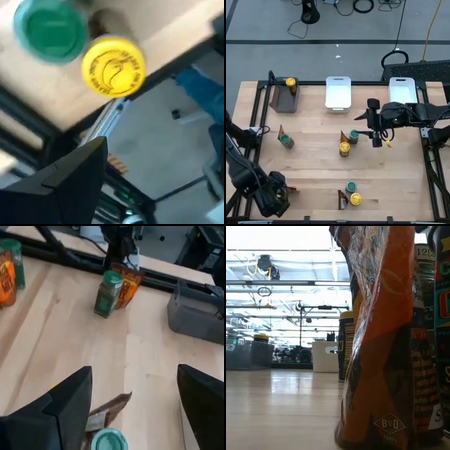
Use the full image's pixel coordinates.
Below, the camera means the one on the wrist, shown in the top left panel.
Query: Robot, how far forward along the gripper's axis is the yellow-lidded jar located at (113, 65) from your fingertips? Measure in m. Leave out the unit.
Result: 0.059
